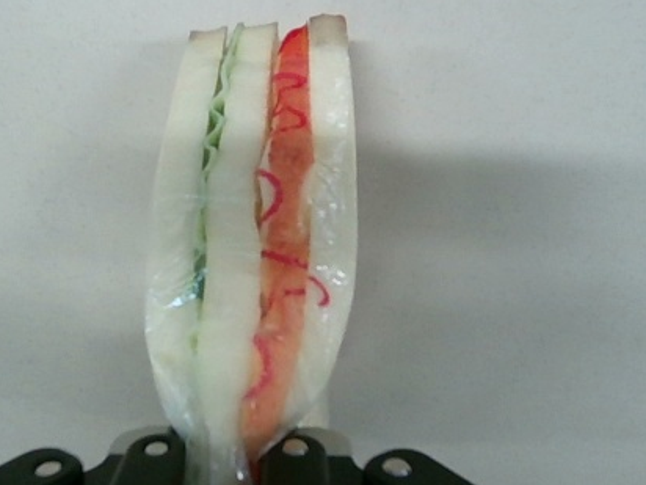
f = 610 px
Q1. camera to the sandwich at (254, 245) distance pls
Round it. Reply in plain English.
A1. From where the picture was taken, the sandwich at (254, 245) is about 0.13 m away.

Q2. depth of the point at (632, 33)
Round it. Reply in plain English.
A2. The camera is separated from the point at (632, 33) by 0.21 m.

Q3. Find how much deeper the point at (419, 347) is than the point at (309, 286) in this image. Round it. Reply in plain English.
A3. Along the optical axis, the point at (419, 347) is offset behind the point at (309, 286) by 0.11 m.

